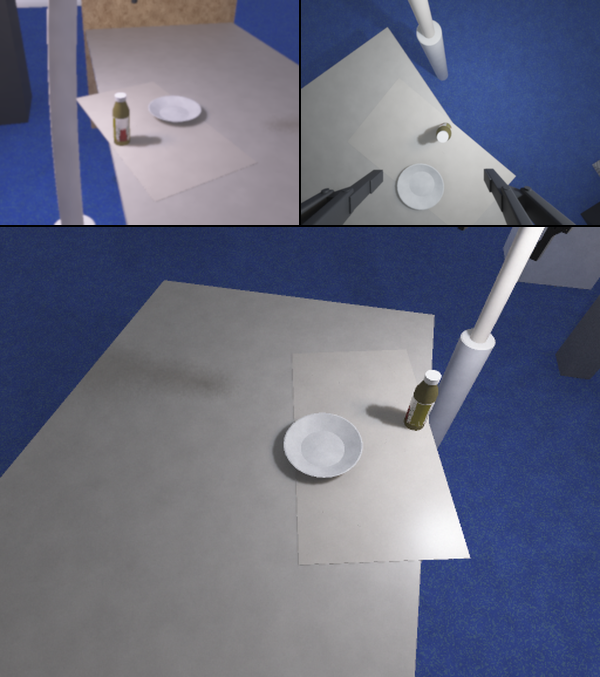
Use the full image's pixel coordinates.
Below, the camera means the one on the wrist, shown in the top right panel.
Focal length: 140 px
[request] Point (x=582, y=17) is how far from the camera? Reply in plain English.
[reply] The z-distance from the camera to point (x=582, y=17) is 114.7 centimetres.
[request] Not the pixel distance, the real one: how far is the bottle @ (x=443, y=133) from the plate @ (x=420, y=186)? Reply in plain English.
[reply] The segment joining the bottle @ (x=443, y=133) and the plate @ (x=420, y=186) has a length of 28.5 centimetres.
[request] Check whether the distance from the camera to the plate @ (x=420, y=186) is below 30 centimetres.
[reply] No.
[request] What's the length of the vector from point (x=352, y=2) to point (x=582, y=17)? Reply in plain English.
[reply] The 3D distance between point (x=352, y=2) and point (x=582, y=17) comes to 185.6 centimetres.
[request] Kindly provide the distance between point (x=588, y=88) and point (x=519, y=90). Reply in plain English.
[reply] The straight-line distance between point (x=588, y=88) and point (x=519, y=90) is 55.1 centimetres.
